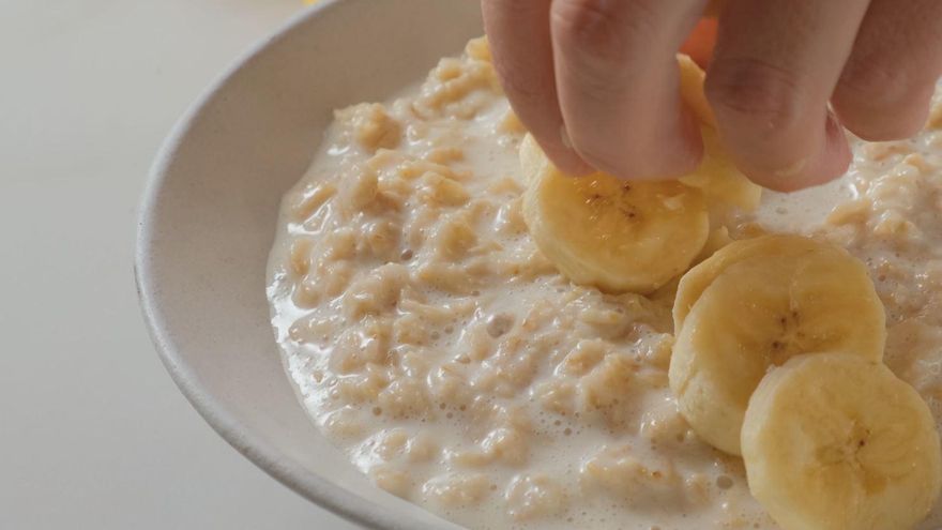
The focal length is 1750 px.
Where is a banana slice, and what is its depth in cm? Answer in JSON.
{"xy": [769, 331], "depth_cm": 25.3}
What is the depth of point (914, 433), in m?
0.24
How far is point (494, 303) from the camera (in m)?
0.29
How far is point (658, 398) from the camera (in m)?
0.27
